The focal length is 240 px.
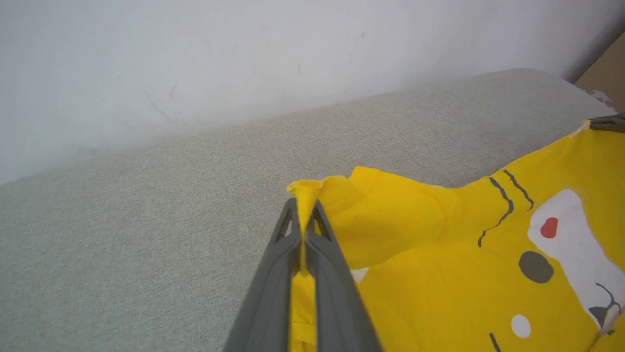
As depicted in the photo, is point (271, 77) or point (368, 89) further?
point (368, 89)

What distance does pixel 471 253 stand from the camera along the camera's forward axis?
22.3 centimetres

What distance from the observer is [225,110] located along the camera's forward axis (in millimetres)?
463

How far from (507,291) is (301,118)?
30.8 cm

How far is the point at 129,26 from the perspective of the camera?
0.307 meters

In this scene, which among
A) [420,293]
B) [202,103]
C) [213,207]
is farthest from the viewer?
[202,103]

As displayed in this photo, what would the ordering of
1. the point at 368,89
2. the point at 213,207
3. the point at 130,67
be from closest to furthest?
the point at 213,207
the point at 130,67
the point at 368,89

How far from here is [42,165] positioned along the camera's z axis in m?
0.414

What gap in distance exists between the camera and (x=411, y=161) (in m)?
0.298

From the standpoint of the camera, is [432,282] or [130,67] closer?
[432,282]

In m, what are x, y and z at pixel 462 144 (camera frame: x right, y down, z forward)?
(0.204, -0.033, 0.318)

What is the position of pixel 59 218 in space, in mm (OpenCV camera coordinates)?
(-286, 56, 261)

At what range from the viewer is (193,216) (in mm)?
256

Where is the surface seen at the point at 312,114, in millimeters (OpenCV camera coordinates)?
(3, -85, 370)

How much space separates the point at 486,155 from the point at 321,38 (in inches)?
12.36

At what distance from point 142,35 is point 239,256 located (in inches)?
12.90

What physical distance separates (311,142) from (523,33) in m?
0.631

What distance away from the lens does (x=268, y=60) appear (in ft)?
1.356

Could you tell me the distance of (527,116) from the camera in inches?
14.34

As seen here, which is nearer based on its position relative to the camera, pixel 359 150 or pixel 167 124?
pixel 359 150

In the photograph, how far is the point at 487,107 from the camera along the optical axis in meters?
0.377

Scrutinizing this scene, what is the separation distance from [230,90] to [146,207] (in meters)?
0.253

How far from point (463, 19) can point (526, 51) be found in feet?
0.947
